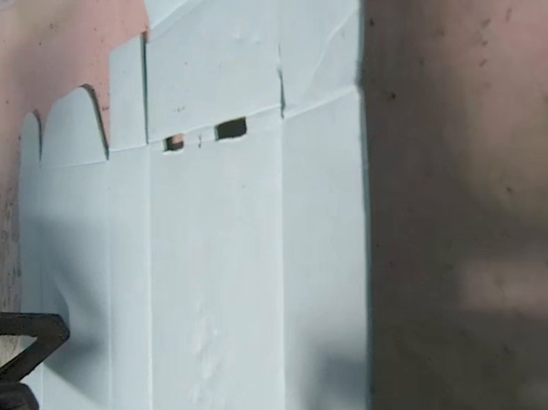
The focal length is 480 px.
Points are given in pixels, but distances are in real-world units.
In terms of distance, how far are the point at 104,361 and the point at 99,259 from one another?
0.045 meters

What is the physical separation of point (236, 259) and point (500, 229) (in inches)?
2.98

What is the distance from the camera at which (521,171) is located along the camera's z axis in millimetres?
95

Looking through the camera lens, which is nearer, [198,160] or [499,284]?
[499,284]

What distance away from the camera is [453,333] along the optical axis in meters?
0.107

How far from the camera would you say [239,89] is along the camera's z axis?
141 millimetres

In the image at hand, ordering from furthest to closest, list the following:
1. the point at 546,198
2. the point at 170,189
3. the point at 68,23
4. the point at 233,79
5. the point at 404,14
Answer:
the point at 68,23 > the point at 170,189 > the point at 233,79 > the point at 404,14 > the point at 546,198

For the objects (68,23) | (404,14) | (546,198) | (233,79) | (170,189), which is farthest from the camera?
(68,23)

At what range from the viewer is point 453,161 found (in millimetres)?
105

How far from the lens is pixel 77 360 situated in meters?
0.268

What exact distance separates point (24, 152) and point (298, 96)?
11.00 inches

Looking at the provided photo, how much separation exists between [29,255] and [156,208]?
0.613 feet

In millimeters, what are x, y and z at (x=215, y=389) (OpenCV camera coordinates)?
(-18, 55, 157)

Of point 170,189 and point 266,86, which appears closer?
point 266,86

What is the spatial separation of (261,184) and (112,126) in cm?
11.9

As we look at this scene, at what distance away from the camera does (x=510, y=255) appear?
0.097 meters

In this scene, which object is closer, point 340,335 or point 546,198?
point 546,198

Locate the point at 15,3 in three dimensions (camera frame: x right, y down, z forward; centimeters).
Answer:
(-18.5, -13.6, 34.8)

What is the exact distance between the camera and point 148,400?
200mm

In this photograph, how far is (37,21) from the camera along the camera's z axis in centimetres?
31.2

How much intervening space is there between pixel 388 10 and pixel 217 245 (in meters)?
0.082

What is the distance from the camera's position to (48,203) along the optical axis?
0.986ft

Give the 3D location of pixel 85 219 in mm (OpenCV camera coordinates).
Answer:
(-96, 7, 254)
